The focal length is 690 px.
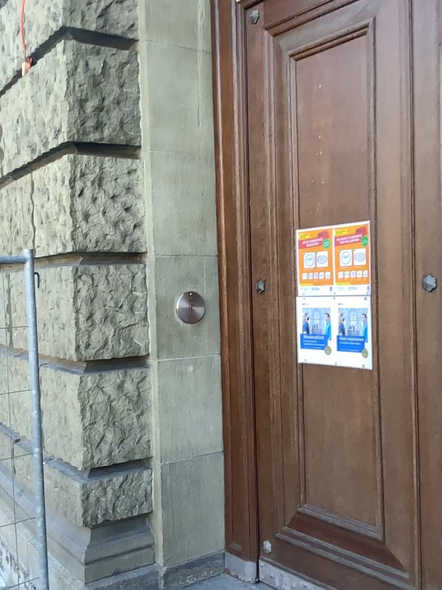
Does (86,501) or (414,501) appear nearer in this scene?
(414,501)

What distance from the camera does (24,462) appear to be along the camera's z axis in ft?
12.6

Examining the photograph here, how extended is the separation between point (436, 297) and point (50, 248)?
191 centimetres

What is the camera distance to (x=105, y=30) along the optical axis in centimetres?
321

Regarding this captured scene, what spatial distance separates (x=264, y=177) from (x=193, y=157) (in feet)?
1.28

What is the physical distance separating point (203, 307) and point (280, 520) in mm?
1103

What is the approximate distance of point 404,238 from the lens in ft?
8.74

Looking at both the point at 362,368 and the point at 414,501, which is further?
the point at 362,368

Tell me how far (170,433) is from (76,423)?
0.48m

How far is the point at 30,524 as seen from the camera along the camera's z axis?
370 cm

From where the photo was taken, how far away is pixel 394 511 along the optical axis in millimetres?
2737

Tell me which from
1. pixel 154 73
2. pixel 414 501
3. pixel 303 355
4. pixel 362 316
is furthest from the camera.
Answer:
pixel 154 73

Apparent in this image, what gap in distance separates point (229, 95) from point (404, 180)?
116 centimetres

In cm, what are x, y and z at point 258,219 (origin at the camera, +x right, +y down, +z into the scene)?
(18, -36, 333)

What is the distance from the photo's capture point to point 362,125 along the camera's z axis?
9.21ft

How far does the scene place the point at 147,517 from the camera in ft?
11.0

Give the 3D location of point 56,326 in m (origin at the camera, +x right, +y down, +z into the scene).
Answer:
(-0.75, 0.14, 3.15)

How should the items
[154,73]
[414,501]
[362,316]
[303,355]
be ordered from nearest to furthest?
1. [414,501]
2. [362,316]
3. [303,355]
4. [154,73]

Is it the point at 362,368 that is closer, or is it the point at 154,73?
the point at 362,368

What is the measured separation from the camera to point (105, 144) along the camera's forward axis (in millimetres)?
3218

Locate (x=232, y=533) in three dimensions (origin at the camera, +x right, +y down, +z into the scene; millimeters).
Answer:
(59, 1241, 3547)

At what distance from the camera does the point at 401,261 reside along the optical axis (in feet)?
8.79

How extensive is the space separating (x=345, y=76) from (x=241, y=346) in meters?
1.35
